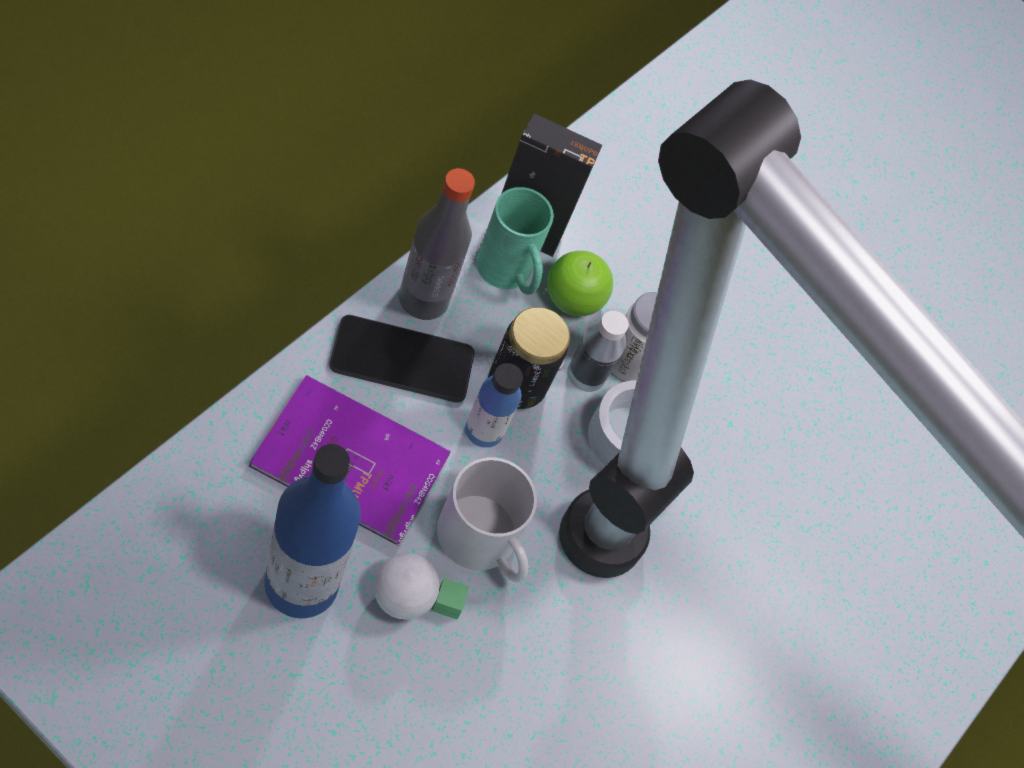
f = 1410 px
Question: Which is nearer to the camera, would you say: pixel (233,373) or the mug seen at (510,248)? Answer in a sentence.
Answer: Between pixel (233,373) and the mug seen at (510,248), the one that comes first in depth is the mug seen at (510,248).

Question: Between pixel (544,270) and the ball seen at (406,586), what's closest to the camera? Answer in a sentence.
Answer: In the comparison between pixel (544,270) and the ball seen at (406,586), the closer to the camera is the ball seen at (406,586).

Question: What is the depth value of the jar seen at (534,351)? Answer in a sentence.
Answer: The z-distance from the camera to the jar seen at (534,351) is 1.49 metres.

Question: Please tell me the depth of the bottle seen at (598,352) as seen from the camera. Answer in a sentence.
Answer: In this image, the depth of the bottle seen at (598,352) is roughly 1.55 metres.

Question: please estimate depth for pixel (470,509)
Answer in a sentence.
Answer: Judging by eye, pixel (470,509) is 1.52 metres from the camera.

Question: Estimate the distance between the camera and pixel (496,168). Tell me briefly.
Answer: Pixel (496,168) appears at a camera distance of 2.89 metres.

